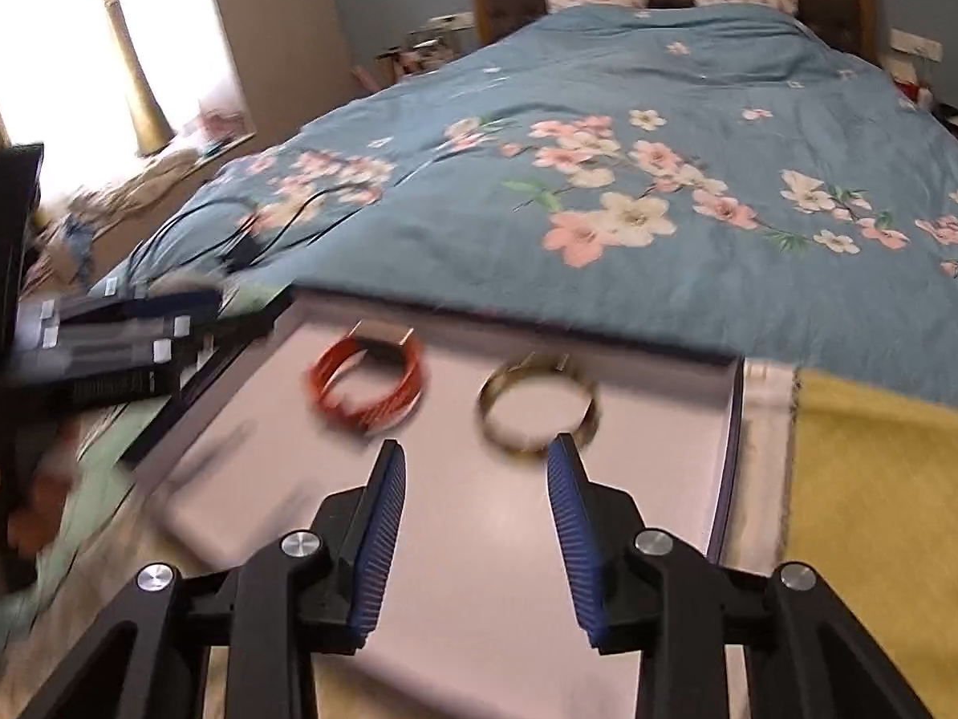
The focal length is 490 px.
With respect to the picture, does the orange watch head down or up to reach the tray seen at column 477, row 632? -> down
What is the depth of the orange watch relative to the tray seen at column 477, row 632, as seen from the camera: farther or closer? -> farther
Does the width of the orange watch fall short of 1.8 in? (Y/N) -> N
